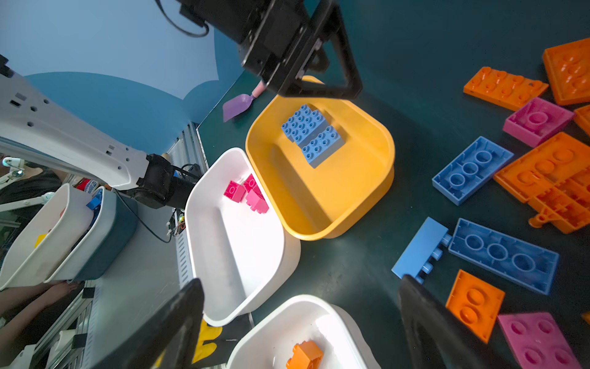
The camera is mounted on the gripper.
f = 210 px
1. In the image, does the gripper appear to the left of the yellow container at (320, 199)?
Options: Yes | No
Yes
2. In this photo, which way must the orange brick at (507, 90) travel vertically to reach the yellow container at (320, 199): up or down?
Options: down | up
down
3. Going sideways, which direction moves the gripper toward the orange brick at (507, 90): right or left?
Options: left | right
right
